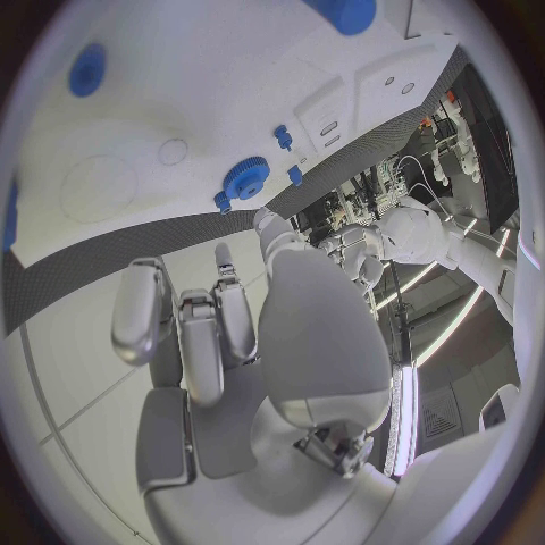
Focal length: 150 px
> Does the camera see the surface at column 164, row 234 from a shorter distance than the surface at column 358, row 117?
no
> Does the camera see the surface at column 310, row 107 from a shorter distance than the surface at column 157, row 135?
no
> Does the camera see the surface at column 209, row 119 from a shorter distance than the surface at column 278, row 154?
yes
